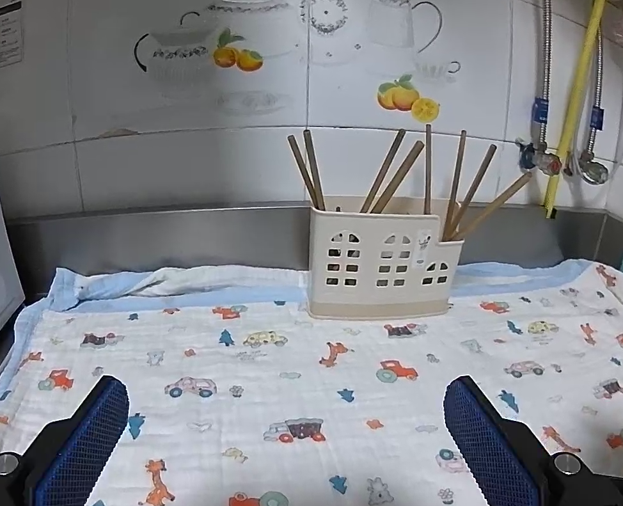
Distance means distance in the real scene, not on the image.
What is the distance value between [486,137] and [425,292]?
288mm

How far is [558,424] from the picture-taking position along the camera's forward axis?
1.065ft

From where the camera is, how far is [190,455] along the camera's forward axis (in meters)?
0.294

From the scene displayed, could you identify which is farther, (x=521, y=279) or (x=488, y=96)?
(x=521, y=279)

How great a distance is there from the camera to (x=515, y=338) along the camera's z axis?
463 mm

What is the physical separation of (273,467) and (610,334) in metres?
0.520

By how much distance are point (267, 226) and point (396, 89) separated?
0.892 feet

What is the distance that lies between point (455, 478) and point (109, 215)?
524 millimetres

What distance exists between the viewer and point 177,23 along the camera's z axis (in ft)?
1.430

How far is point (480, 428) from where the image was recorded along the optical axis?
0.087 metres

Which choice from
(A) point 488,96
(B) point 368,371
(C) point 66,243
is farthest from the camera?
(A) point 488,96

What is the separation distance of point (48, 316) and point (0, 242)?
12.4cm

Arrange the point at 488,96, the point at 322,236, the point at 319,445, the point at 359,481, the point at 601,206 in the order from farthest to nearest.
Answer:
the point at 601,206 → the point at 488,96 → the point at 322,236 → the point at 319,445 → the point at 359,481

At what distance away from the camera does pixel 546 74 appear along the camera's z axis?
507mm

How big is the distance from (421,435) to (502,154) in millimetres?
482

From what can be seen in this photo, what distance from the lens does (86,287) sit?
497mm

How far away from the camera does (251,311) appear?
1.647 ft

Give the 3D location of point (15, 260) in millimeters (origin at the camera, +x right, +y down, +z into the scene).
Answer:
(-462, 7, 490)

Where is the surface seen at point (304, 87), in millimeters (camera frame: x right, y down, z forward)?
(-8, -226, 505)

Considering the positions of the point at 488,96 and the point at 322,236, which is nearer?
the point at 322,236

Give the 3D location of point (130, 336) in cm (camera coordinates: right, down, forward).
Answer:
(-22.0, 10.0, 43.5)

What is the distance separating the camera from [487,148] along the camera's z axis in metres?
0.587

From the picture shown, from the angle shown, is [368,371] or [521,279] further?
[521,279]
